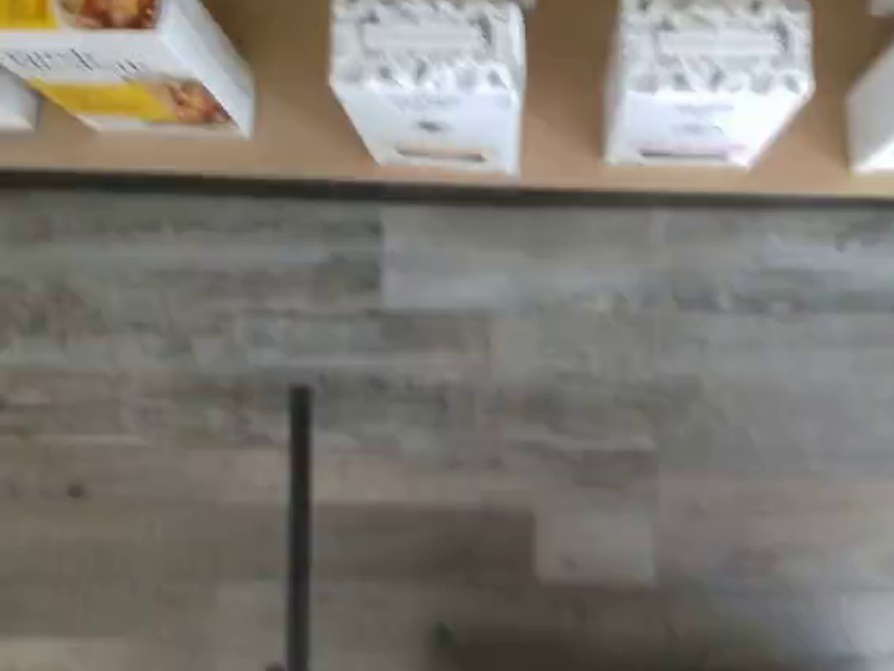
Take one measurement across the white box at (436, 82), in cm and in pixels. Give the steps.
Actual size ≈ 12.4 cm
Endpoints: (331, 75), (522, 88)
Apparent size = √((522 - 331)² + (88 - 75)²) = 191 px
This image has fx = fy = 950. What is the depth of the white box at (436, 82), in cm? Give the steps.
Depth = focal length × actual size / apparent size = 950 × 12.4 / 191 = 61.7 cm
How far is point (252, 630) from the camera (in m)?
0.831
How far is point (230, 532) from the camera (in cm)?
84.1
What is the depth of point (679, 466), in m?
0.840
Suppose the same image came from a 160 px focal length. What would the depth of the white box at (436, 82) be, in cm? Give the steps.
Depth = focal length × actual size / apparent size = 160 × 12.4 / 191 = 10.4 cm
